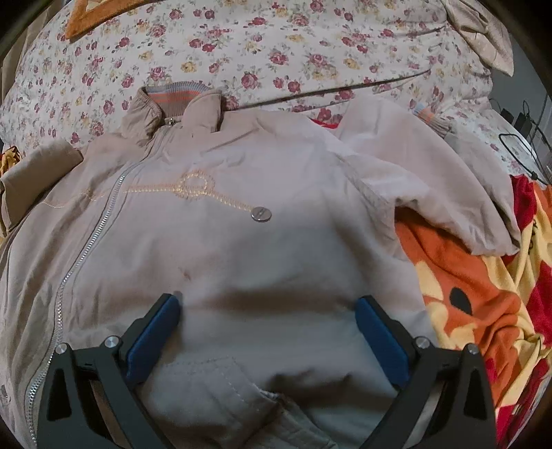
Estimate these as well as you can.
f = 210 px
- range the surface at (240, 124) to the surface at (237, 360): 10 inches.
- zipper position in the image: (86, 249)
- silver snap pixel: (261, 214)
